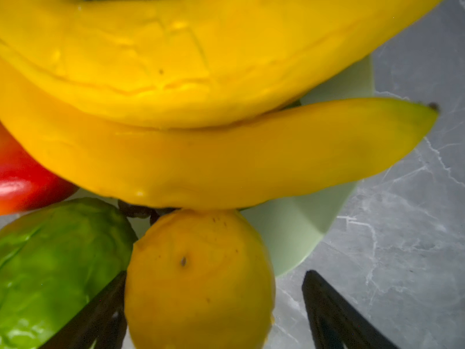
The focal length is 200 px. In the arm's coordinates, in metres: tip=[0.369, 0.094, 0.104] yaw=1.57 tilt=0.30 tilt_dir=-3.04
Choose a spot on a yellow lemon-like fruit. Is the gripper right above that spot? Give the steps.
Yellow lemon-like fruit: at (199, 278)
Going straight down, the gripper lands at: (222, 282)
Gap right in the picture ≈ -0.008 m
Gap up in the picture ≈ 0.018 m
Picture right, in the arm's axes = (cos(yaw), sin(yaw)) = (cos(1.57), sin(1.57)) = (0.001, 1.000)
Picture up, in the arm's axes = (-sin(yaw), cos(yaw)) = (-1.000, 0.001)
Move = gap right * picture right + gap up * picture up = -0.008 * (0.001, 1.000) + 0.018 * (-1.000, 0.001) = (-0.018, -0.008) m
Target = tip + move = (0.369, 0.094) + (-0.018, -0.008) = (0.351, 0.086) m
Distance to move = sqrt((-0.018)^2 + (-0.008)^2) = 0.01970 m
Lined up (within 0.02 m)? 0.01970 < 0.02, so yes
